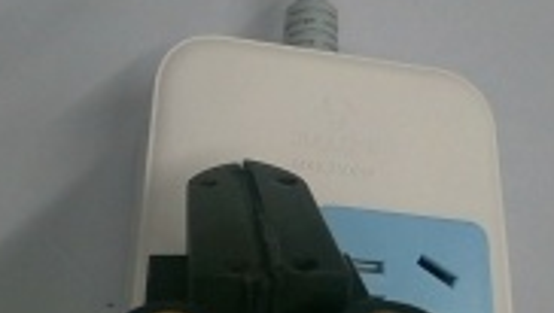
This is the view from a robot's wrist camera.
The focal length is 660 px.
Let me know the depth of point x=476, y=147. 14.3 cm
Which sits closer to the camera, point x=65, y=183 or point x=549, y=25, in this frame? Point x=65, y=183
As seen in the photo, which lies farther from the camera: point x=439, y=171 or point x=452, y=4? Point x=452, y=4
